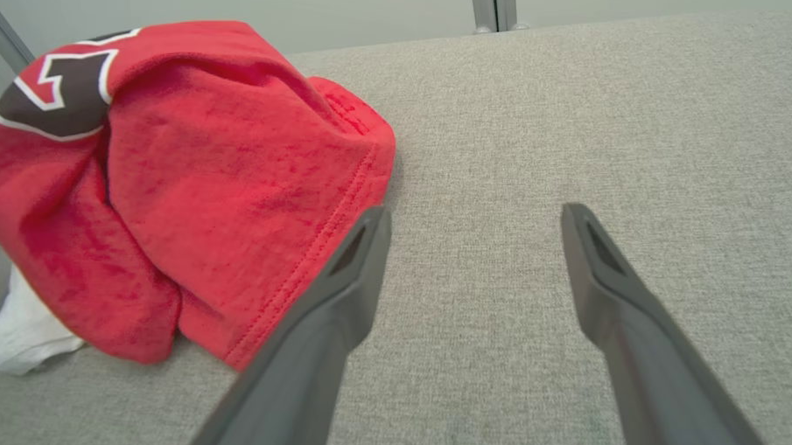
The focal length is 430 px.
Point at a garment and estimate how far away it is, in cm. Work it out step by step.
Pixel: (182, 165)
Edges: (54, 313), (273, 49)
Size in the image = √((273 - 54)² + (313 - 49)²) = 343 px
Real size ≈ 14.4 cm
Distance from the camera = focal length × real size / size in the image = 430 × 14.4 / 343 = 18.1 cm
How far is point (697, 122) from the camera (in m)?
0.256
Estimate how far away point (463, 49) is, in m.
0.394
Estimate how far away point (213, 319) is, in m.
0.179
